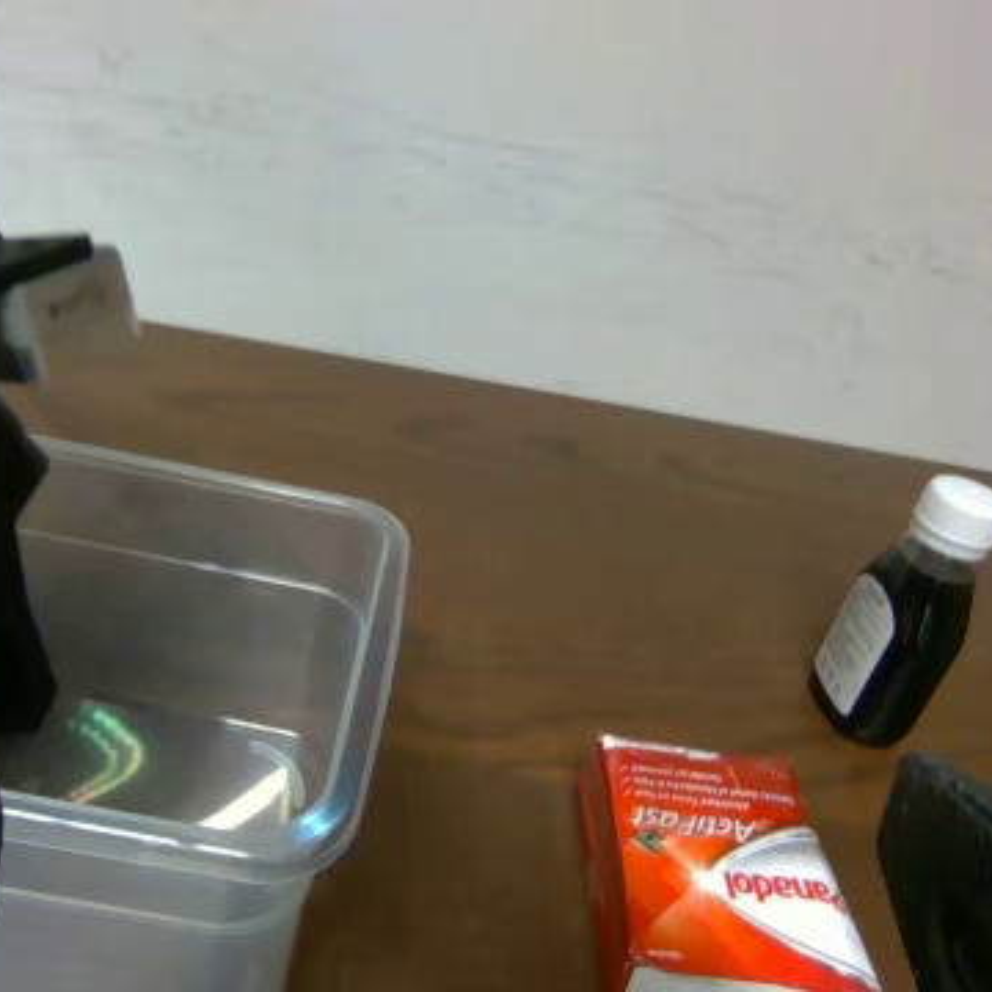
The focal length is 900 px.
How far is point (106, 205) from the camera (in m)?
0.562
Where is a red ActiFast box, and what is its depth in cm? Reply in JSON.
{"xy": [717, 899], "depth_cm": 24.8}
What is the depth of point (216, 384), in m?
0.540
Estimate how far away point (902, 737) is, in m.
0.374
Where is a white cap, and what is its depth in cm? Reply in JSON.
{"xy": [963, 511], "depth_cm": 32.7}
